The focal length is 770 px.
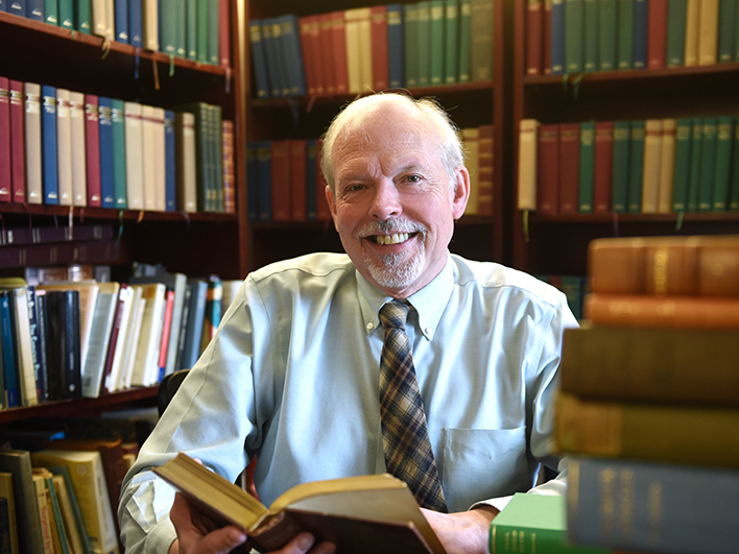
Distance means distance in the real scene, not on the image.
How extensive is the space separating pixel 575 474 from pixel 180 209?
2096mm

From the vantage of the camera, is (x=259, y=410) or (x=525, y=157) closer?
(x=259, y=410)

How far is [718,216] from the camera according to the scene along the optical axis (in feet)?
7.49

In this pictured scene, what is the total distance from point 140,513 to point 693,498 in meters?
0.94

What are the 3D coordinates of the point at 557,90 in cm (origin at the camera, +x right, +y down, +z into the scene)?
(64, -63, 260)

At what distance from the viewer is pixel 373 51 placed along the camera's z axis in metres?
2.69

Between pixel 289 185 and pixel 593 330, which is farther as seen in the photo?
pixel 289 185

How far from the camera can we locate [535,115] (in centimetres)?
260

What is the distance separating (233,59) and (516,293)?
4.92ft

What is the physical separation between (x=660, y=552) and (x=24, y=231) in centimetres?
207

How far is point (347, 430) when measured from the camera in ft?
4.56

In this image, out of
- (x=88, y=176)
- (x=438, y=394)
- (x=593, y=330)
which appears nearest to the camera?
(x=593, y=330)

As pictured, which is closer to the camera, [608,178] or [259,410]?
[259,410]

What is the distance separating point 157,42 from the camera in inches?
92.2

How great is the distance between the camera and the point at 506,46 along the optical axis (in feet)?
8.65

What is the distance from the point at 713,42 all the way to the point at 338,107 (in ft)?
4.31

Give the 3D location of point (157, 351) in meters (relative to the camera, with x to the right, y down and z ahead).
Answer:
(-0.62, 0.22, 2.30)

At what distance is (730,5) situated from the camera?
7.31ft

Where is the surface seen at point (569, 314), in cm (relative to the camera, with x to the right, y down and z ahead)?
(39, 7, 149)

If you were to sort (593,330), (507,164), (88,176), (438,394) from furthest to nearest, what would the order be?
(507,164)
(88,176)
(438,394)
(593,330)

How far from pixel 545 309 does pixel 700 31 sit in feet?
4.30

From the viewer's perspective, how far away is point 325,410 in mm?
1403

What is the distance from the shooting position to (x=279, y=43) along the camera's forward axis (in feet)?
9.25
